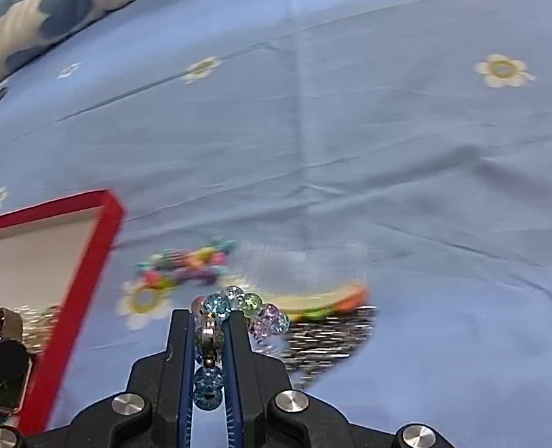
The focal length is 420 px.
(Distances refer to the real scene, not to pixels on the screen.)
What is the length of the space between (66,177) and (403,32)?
1.294 feet

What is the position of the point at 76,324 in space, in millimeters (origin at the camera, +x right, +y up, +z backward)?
(-142, -75, -273)

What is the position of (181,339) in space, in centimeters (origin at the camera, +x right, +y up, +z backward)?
(-2.3, -2.9, -9.8)

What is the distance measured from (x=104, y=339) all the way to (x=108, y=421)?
223 millimetres

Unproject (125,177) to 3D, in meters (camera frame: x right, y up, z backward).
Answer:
(-0.145, 0.045, -0.384)

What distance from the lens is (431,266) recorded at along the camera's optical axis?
226 millimetres

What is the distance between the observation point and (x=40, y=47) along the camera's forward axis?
787 millimetres

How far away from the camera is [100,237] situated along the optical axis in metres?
0.32

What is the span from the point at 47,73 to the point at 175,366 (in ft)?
2.68

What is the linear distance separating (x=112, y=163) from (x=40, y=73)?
503mm

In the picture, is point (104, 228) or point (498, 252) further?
point (104, 228)

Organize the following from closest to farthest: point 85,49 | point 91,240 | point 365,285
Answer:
point 365,285 < point 91,240 < point 85,49

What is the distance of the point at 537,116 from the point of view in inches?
10.28

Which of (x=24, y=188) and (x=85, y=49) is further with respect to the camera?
(x=85, y=49)

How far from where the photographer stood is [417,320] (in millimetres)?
209

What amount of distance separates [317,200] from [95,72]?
49.3 centimetres

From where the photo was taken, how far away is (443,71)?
323 millimetres

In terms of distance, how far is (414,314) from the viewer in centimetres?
21.2

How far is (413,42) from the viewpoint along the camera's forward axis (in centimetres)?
36.0

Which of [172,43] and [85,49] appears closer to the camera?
[172,43]

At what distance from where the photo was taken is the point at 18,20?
75.3 cm

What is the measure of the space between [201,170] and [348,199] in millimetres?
137

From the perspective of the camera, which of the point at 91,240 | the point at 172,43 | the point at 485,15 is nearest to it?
the point at 91,240
